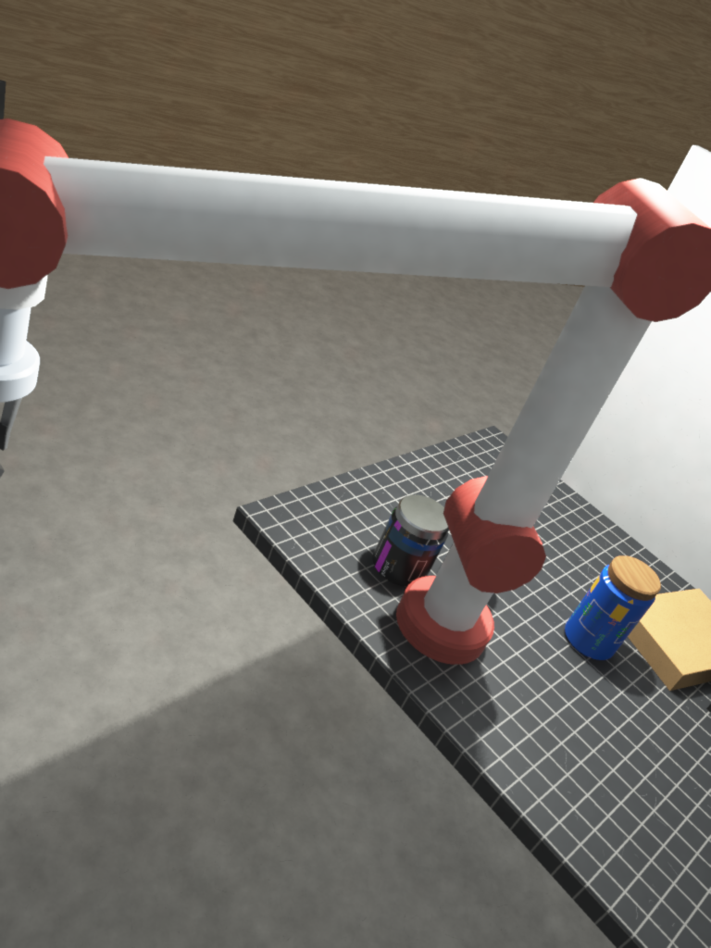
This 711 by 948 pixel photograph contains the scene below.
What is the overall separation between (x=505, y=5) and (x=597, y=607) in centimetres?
361.4

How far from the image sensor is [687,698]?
1064 millimetres

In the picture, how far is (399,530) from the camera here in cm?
101.4

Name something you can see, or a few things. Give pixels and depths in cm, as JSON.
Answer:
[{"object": "box", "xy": [677, 638], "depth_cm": 109.9}]

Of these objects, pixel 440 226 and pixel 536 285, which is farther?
pixel 536 285

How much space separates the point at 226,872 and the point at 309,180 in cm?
147.4

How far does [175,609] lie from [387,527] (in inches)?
49.42

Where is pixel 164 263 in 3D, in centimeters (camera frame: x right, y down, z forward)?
(-85.3, -94.0, 365.7)

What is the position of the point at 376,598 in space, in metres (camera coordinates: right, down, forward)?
(0.026, 0.156, 1.026)

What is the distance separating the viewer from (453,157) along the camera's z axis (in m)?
4.193

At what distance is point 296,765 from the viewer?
6.242 feet

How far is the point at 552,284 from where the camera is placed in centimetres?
507.9

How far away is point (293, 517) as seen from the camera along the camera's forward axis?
1.096 meters

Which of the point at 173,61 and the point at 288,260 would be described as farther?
the point at 173,61

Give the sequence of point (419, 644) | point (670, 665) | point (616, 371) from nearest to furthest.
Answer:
point (616, 371) < point (419, 644) < point (670, 665)

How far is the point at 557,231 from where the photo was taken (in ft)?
2.193

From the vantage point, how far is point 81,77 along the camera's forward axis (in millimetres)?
3234

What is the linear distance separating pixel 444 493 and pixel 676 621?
0.372 metres
